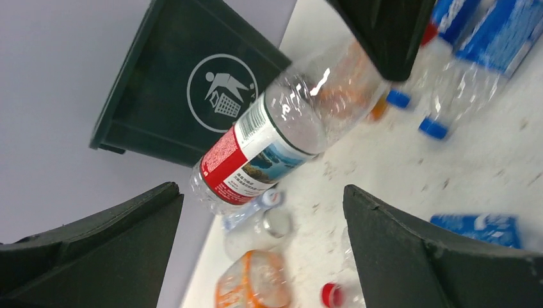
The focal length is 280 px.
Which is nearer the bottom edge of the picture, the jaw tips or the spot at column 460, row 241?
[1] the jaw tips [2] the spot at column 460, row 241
2
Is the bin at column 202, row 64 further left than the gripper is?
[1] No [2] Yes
2
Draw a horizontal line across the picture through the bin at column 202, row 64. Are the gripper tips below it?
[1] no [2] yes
2
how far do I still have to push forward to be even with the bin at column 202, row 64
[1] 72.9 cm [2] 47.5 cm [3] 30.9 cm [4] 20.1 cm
3
